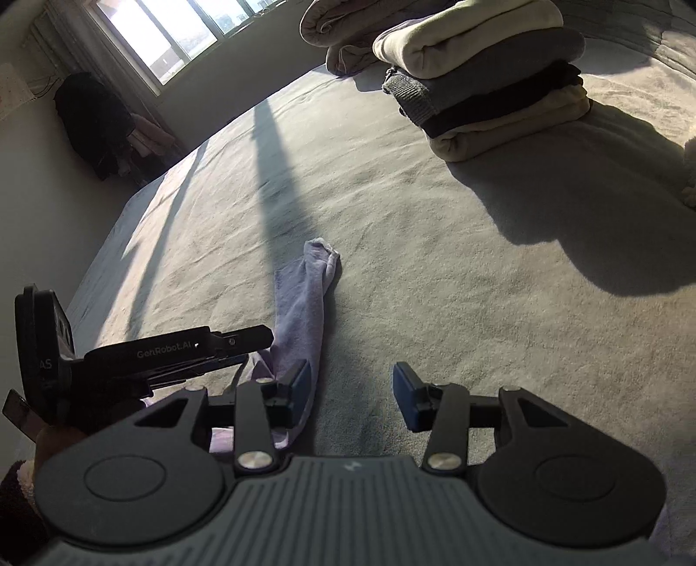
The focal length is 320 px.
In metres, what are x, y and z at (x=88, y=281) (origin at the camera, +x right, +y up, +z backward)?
(-1.127, 0.035, -1.056)

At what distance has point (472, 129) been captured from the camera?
26.9 centimetres

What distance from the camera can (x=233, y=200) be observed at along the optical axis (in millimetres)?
550

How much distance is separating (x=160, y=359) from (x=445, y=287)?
7.51 inches

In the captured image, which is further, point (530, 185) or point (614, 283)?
point (530, 185)

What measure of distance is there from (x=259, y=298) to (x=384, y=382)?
0.177m

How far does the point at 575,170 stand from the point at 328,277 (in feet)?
0.784

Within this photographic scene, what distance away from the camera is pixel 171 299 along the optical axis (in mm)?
440

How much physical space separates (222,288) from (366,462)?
35.6 centimetres

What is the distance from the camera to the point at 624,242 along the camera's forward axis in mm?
158

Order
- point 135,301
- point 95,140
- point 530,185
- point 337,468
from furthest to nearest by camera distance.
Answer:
point 95,140 → point 135,301 → point 530,185 → point 337,468

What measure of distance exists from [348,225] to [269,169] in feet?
1.036

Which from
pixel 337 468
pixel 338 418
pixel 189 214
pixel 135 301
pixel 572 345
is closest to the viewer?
pixel 337 468

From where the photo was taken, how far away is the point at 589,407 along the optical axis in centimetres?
12.4

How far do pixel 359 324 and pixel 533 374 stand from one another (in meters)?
0.127

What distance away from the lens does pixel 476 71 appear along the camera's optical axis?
22.0 cm

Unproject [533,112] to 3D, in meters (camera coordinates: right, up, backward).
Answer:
(0.177, 0.170, -0.241)

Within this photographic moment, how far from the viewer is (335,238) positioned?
1.047 feet

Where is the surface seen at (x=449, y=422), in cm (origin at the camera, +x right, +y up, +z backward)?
(2.5, -3.3, -7.3)

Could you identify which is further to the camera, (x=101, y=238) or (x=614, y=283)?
(x=101, y=238)

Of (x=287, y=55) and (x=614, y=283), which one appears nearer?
(x=614, y=283)

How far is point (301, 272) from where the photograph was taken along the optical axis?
308 millimetres

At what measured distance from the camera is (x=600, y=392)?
12.4 cm
